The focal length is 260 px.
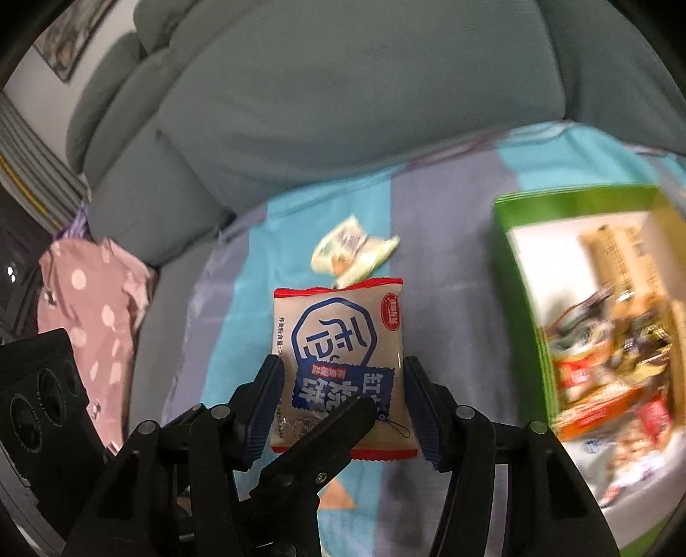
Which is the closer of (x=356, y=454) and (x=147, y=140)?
(x=356, y=454)

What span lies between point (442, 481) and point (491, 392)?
76 mm

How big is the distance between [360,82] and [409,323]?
0.957 feet

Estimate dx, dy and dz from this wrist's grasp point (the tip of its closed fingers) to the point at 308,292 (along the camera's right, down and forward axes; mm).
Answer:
(-18, -36, 6)

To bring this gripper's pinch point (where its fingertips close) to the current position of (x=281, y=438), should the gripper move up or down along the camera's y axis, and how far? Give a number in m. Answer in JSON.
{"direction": "down", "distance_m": 0.034}

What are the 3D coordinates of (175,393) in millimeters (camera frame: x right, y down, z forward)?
(-264, 161, 341)

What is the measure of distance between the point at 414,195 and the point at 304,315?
0.25 meters

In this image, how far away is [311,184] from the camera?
1.325 ft

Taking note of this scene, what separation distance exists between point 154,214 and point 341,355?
57.4 centimetres

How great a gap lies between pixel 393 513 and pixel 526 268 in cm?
22.9

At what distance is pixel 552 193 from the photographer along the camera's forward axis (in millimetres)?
137

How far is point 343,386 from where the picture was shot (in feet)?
0.37

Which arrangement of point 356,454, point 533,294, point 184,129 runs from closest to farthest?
point 356,454, point 533,294, point 184,129

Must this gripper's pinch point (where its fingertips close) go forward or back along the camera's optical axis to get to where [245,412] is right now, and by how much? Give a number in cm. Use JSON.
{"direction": "back", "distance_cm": 5.2}

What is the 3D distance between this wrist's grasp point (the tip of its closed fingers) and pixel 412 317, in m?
0.12

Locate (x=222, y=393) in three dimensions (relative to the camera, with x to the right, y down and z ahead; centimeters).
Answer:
(-14.6, 12.5, 28.7)

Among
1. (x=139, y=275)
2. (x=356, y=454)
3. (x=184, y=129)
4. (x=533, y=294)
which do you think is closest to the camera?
(x=356, y=454)

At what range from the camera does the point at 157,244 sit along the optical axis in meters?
0.50

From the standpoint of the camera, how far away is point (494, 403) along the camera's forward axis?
15.8 cm

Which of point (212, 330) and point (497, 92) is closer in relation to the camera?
point (497, 92)

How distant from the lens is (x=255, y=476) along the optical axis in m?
0.20

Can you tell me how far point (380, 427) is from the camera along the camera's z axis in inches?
4.07

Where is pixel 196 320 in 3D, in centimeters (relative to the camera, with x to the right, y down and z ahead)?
(-24.7, 4.7, 40.5)

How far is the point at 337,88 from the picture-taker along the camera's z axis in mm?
262

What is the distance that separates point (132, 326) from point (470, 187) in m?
0.68

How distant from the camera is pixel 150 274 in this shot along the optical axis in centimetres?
52.9

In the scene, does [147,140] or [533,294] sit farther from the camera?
[147,140]
